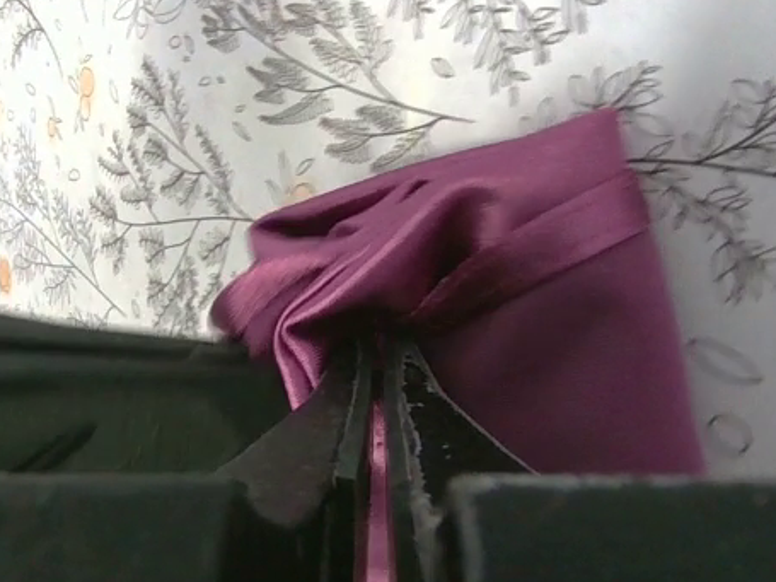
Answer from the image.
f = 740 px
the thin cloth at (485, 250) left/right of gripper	Right.
